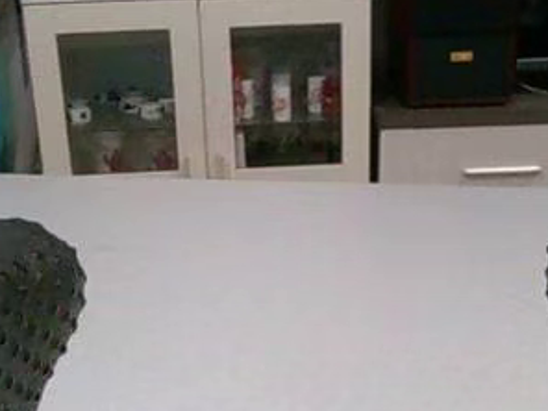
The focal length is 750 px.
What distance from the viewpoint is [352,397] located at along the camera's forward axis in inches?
15.70

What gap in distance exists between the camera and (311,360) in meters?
0.43

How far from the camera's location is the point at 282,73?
1344 mm

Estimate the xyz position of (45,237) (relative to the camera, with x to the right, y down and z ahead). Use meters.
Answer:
(-0.030, 0.004, 0.097)

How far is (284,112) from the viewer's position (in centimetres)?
137.1

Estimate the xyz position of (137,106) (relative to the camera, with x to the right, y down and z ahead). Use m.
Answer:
(-0.246, -0.179, 1.346)

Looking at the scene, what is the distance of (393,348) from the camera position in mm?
441

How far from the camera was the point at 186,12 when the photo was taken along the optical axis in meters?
1.27

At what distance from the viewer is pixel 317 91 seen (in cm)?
136.0

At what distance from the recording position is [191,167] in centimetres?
135.7

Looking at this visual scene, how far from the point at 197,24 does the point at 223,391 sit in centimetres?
96.7

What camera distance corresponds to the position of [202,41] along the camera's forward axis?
128.7cm

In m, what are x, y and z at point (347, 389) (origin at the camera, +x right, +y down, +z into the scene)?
(0.039, 0.098, 0.404)
